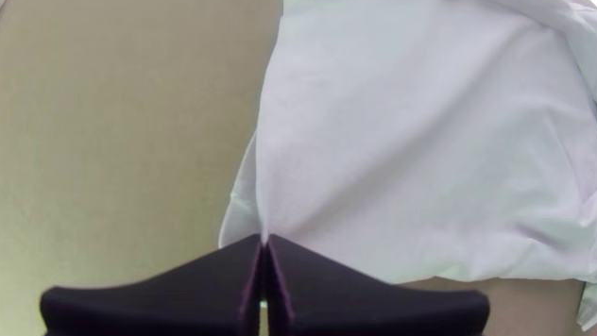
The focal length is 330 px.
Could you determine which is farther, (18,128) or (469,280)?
(469,280)

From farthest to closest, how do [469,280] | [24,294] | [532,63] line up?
[532,63] > [469,280] > [24,294]

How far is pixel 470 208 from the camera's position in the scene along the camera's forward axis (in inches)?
9.13

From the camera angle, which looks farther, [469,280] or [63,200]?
[469,280]

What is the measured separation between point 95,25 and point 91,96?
0.202 ft

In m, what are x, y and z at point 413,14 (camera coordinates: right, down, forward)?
(0.100, -0.127, 0.242)

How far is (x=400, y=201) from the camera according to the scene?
0.219m

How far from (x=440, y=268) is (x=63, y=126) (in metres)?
0.289

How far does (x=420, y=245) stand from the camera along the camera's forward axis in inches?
8.54

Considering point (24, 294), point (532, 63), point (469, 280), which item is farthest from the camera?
point (532, 63)

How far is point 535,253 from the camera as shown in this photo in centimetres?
23.0

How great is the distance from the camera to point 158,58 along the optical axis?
0.202 metres

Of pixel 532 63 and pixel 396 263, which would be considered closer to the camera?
pixel 396 263

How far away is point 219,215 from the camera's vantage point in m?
0.196

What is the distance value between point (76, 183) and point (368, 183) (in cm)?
19.4

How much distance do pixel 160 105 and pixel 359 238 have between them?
158 millimetres

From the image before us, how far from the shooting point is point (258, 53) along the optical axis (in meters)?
0.218

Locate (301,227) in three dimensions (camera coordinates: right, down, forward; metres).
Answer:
(0.002, 0.036, 0.194)

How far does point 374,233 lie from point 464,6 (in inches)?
9.37

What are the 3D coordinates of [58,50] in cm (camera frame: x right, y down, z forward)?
(-18.1, -9.0, 18.6)

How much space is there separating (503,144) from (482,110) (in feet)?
0.121

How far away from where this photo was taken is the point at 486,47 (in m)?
0.258

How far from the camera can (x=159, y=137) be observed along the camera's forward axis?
0.195 metres
